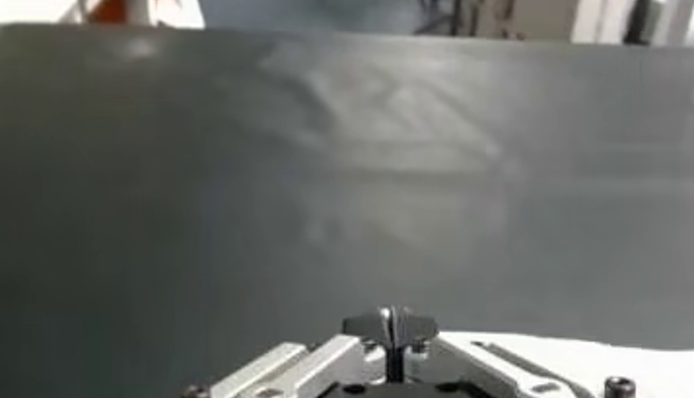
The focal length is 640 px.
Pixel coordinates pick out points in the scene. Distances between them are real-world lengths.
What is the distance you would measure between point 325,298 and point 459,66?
10.09 inches

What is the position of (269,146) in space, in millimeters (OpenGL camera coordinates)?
(-43, 30, -358)

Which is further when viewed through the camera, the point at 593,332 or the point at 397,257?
the point at 397,257

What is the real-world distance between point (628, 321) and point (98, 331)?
210 millimetres

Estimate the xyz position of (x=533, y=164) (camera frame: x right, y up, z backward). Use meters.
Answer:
(0.106, 0.020, -0.358)

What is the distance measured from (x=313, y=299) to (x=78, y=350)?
89 millimetres

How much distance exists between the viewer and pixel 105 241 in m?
0.29

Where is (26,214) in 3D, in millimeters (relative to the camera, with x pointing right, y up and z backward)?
(-149, -7, -300)

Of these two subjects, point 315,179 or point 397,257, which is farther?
point 315,179

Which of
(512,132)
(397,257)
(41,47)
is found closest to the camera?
(397,257)

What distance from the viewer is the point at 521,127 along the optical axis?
391 mm

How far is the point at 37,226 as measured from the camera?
29.4 cm

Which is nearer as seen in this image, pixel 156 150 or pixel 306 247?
pixel 306 247

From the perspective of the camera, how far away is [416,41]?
0.49m

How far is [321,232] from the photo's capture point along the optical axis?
0.30 meters

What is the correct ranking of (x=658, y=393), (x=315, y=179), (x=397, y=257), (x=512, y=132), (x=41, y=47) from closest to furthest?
(x=658, y=393) < (x=397, y=257) < (x=315, y=179) < (x=512, y=132) < (x=41, y=47)

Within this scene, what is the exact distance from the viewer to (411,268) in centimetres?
28.1

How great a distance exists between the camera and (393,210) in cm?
31.5

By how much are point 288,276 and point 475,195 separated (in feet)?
0.37

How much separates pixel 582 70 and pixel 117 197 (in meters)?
0.34

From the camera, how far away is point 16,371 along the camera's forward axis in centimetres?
22.7

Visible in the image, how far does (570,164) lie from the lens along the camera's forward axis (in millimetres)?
360

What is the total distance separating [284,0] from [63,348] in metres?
2.95
